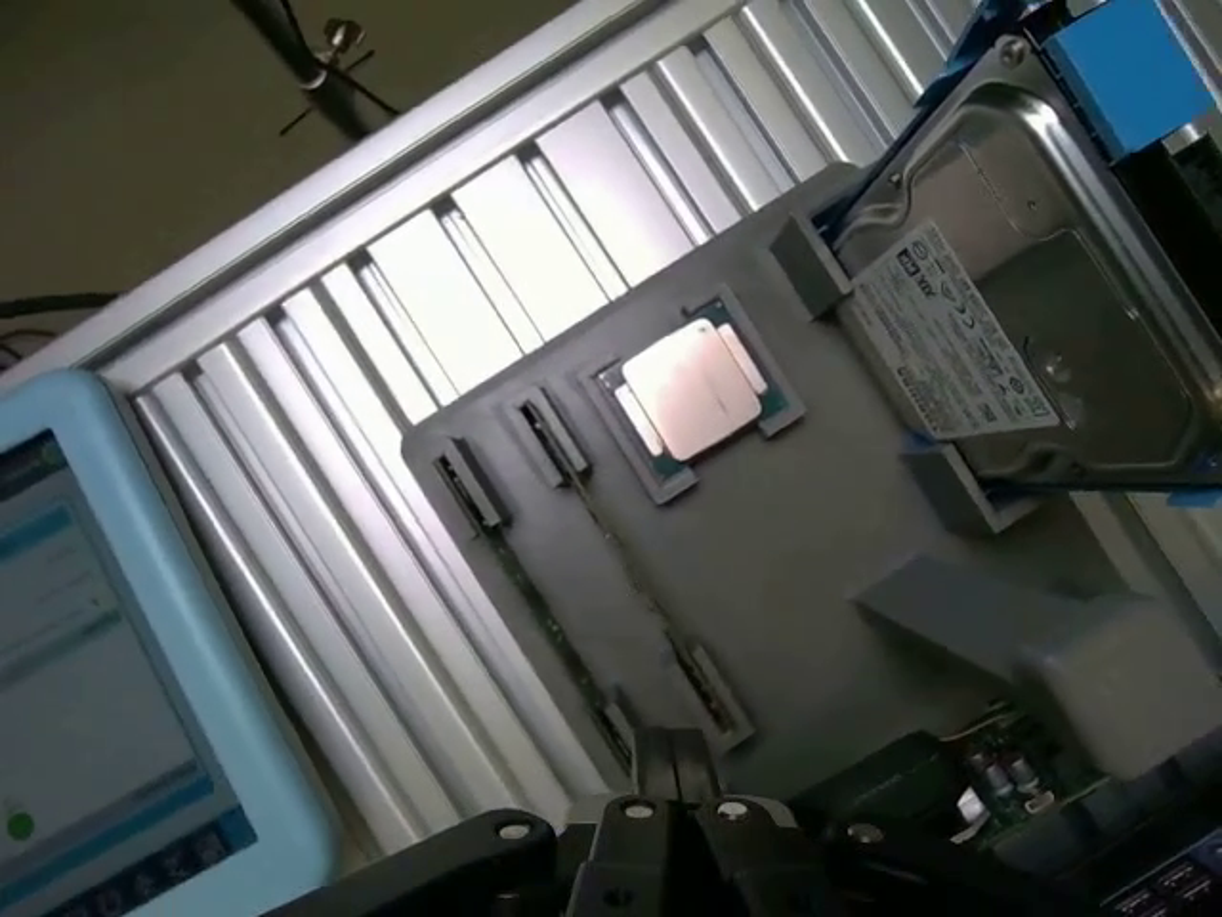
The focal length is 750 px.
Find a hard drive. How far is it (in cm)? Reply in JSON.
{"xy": [1020, 314], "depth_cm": 17.6}
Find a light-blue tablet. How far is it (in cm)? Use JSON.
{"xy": [159, 793], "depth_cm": 26.1}
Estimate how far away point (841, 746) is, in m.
0.281
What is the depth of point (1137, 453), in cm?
16.6
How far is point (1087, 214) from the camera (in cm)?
14.2
